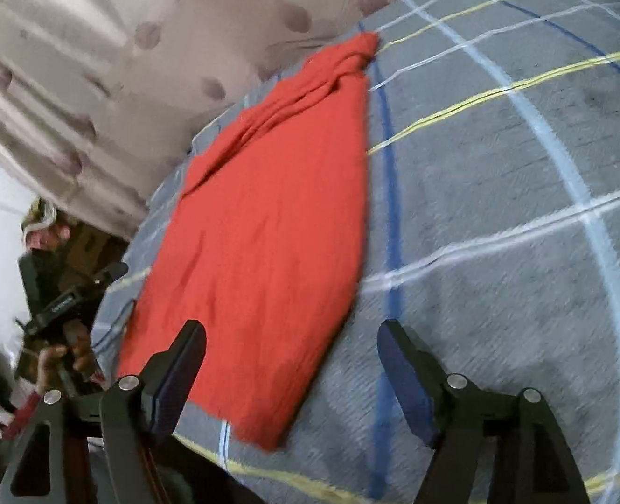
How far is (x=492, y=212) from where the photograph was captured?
11.1 centimetres

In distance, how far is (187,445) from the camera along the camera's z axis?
6.15 inches

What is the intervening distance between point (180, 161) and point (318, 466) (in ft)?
2.964

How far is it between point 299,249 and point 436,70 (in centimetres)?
19.9

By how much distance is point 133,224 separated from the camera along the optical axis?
1143 mm

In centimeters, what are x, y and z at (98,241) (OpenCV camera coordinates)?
(-97.4, -4.6, 106.7)

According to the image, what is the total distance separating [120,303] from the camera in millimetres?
473

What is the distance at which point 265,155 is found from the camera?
1.049ft

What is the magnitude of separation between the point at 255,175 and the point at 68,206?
120.7cm

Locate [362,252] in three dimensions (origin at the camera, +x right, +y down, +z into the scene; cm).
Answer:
(2.8, 0.0, 15.4)

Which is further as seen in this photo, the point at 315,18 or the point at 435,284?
the point at 315,18

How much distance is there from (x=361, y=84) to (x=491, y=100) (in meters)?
0.146

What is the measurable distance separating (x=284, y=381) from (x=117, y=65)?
799mm

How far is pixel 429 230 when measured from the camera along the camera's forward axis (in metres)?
0.131

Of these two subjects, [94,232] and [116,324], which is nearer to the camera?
[116,324]

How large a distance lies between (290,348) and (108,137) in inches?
36.25

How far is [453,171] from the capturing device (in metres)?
0.138

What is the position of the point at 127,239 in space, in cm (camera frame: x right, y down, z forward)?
(-86.5, -5.9, 116.7)

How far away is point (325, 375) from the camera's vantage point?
0.126 m

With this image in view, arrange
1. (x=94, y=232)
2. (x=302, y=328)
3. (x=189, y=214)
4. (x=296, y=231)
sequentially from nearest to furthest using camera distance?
(x=302, y=328)
(x=296, y=231)
(x=189, y=214)
(x=94, y=232)

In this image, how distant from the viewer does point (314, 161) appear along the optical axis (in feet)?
0.752

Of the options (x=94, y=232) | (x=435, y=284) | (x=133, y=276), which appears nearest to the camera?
(x=435, y=284)

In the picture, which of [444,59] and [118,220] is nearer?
[444,59]
